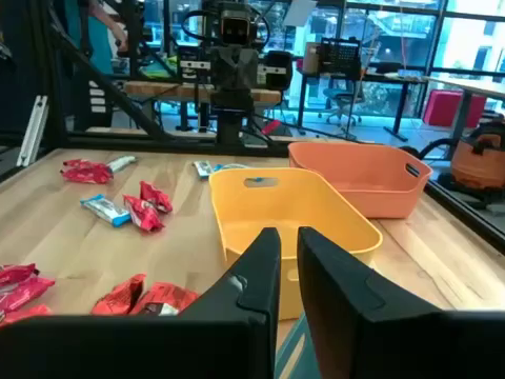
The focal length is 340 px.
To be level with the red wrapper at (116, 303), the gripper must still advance 13.9 centimetres.
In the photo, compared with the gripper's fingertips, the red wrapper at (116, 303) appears lower.
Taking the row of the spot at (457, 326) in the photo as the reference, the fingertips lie above it.
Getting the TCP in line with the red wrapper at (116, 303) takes 13.5 centimetres to the left and 13.7 centimetres down.
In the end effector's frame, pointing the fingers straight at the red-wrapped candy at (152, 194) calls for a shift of 17.0 centimetres to the left and 12.5 centimetres down.
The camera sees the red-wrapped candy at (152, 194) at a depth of 49.0 centimetres.
